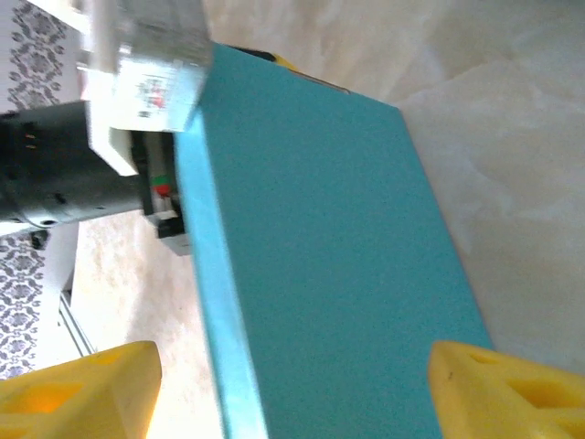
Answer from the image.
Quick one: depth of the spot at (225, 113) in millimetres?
Around 127 millimeters

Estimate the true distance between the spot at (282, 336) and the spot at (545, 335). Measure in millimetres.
Around 126 millimeters

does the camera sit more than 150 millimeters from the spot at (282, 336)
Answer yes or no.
No

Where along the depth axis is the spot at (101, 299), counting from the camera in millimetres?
Around 559 millimeters

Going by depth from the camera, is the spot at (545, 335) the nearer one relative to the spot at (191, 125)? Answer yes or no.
No

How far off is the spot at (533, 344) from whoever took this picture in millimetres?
Around 161 millimeters

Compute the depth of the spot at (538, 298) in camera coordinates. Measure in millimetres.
Around 160 millimeters

